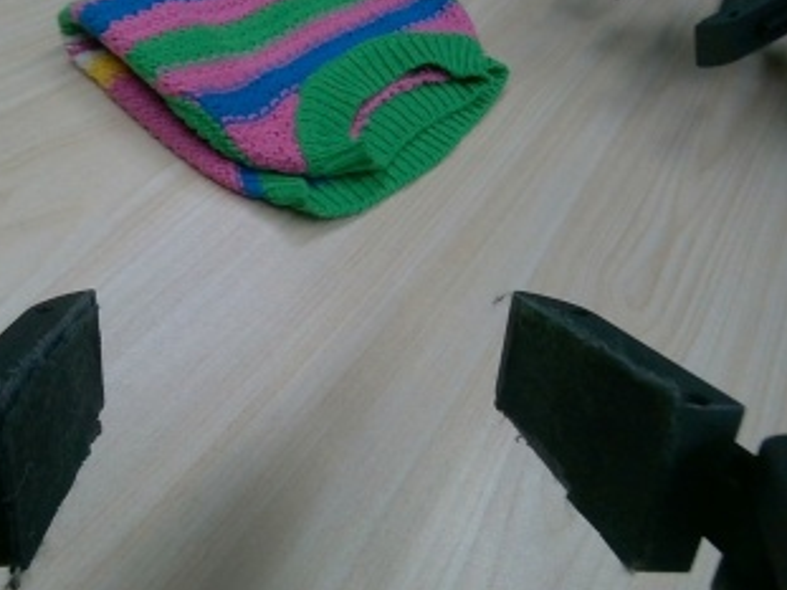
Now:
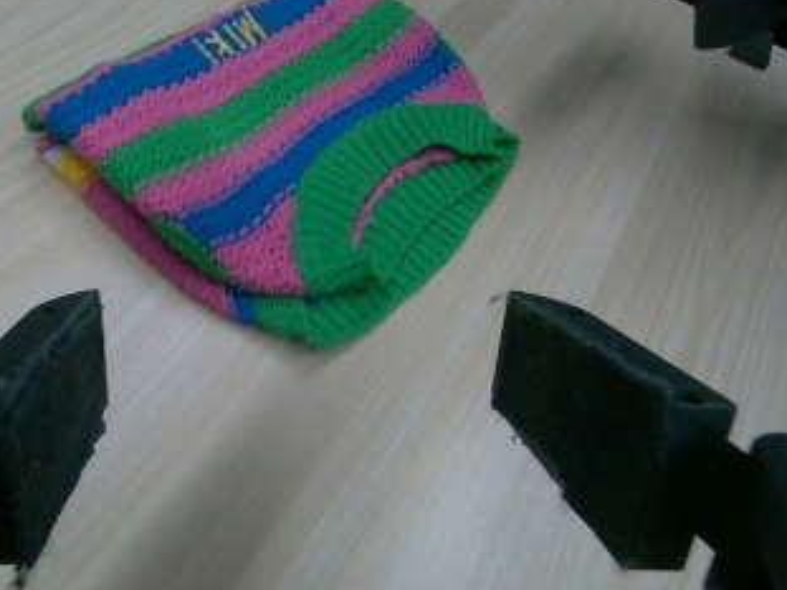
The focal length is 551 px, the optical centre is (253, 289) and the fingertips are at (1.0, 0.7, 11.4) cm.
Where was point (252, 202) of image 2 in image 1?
[260, 94]
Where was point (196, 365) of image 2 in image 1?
[205, 227]
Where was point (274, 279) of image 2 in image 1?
[278, 155]
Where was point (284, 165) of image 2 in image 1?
[290, 71]
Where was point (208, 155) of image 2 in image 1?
[222, 56]
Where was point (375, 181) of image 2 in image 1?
[373, 91]
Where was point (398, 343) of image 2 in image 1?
[390, 224]
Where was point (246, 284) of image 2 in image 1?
[253, 158]
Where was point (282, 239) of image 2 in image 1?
[286, 125]
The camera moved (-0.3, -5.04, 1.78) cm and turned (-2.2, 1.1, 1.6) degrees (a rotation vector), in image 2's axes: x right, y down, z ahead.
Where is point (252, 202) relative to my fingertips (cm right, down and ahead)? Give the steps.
Same point in image 1: (260, 94)
Lens distortion: small
Corrected for the turn = (260, 94) rotated by (2.2, -1.1, -1.6) degrees = (244, 70)
Parallax in y = 70 - 202 = -132 px
Pixels from centre = 70 - 289 = -219 px
Depth = (focal length · move down - pixels from centre · move ahead) / parallax = (551 · (-5.04) - (-219) · 1.78) / (-132) = (-2777.04 - (-389.82)) / (-132) = -2387.22 / (-132) = 18.1 cm
Right of the camera = (x - centre x) · depth / focal length = (252 - 253) · 18.1 / 551 = 0.0 cm
Down from the camera = (y - centre y) · depth / focal length = (202 - 289) · 18.1 / 551 = -2.9 cm
Offset = (right, down, depth) - fingertips = (0.0, -2.9, 18.1) - (1.0, 0.7, 11.4) = (-1.0, -3.6, 6.7) cm
Between the fingers? no
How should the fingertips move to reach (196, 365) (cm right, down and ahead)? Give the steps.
Same point in image 1: (205, 227)
Lens distortion: small
Corrected for the turn = (205, 227) rotated by (2.2, -1.1, -1.6) degrees = (192, 207)
Parallax in y = 207 - 365 = -158 px
Pixels from centre = 207 - 289 = -82 px
Depth = (focal length · move down - pixels from centre · move ahead) / parallax = (551 · (-5.04) - (-82) · 1.78) / (-158) = (-2777.04 - (-145.96)) / (-158) = -2631.08 / (-158) = 16.7 cm
Right of the camera = (x - centre x) · depth / focal length = (196 - 253) · 16.7 / 551 = -1.7 cm
Down from the camera = (y - centre y) · depth / focal length = (365 - 289) · 16.7 / 551 = 2.3 cm
Offset = (right, down, depth) - fingertips = (-1.7, 2.3, 16.7) - (1.0, 0.7, 11.4) = (-2.7, 1.6, 5.3) cm
Between the fingers? no
